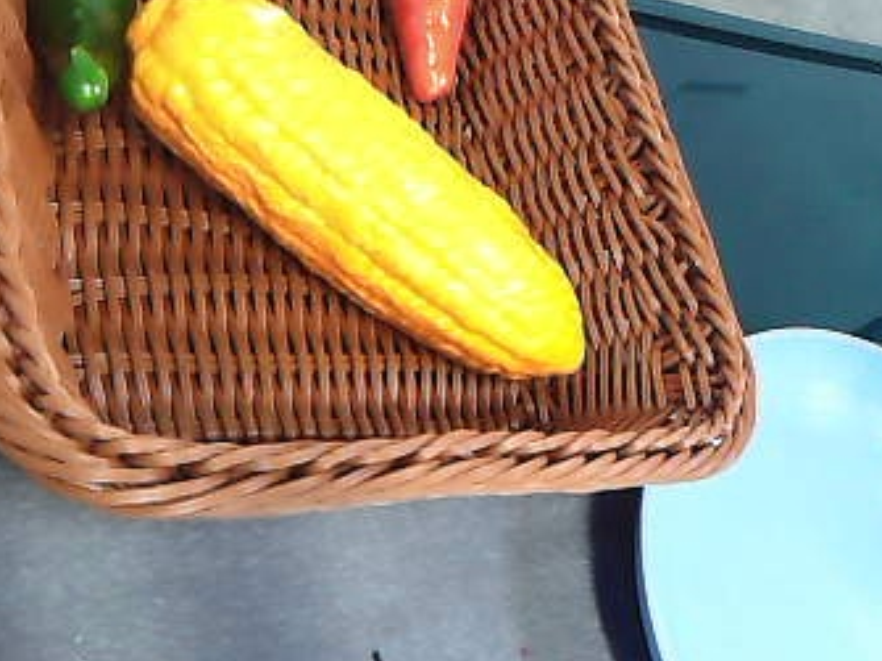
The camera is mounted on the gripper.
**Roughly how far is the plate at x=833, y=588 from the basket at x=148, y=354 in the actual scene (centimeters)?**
The distance is about 23.0 cm.

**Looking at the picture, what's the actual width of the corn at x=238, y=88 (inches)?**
Around 1.8 in, I'd say.

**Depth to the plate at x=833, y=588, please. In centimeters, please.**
40.4 cm or so.

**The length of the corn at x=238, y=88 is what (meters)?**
Around 0.139 m, longest side.

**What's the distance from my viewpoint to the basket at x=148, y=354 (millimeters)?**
It's about 301 mm away.

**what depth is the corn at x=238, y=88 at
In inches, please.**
Estimated at 11.4 in.

